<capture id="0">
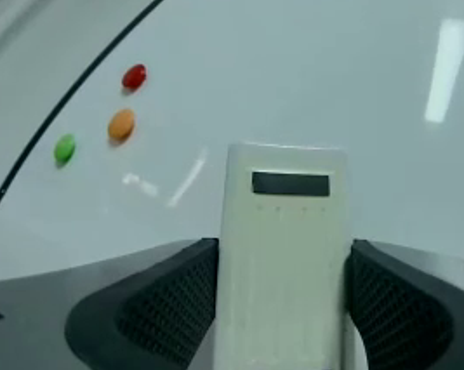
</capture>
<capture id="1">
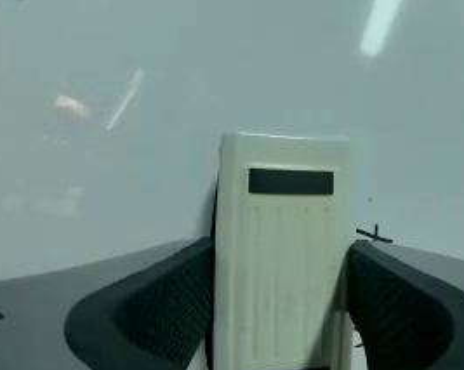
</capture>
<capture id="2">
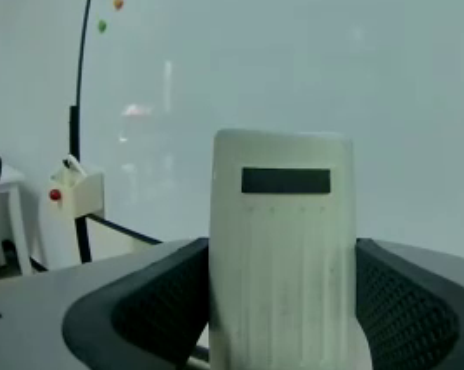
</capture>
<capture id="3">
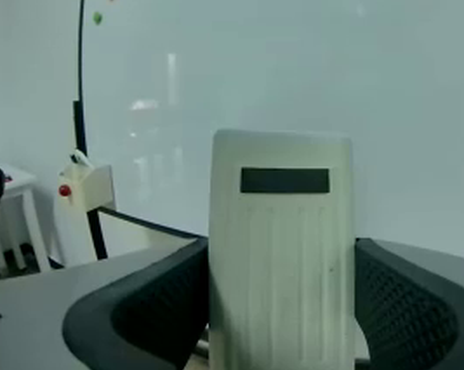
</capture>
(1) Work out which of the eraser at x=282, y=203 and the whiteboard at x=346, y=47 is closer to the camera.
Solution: The eraser
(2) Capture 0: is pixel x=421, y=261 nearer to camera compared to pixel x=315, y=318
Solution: Yes
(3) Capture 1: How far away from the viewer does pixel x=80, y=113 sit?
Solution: 15.8 centimeters
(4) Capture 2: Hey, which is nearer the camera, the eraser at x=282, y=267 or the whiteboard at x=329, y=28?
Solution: The eraser
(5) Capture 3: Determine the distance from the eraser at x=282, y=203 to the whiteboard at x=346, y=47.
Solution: 37.0 centimeters
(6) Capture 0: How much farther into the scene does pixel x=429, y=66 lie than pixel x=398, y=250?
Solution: 5.2 centimeters
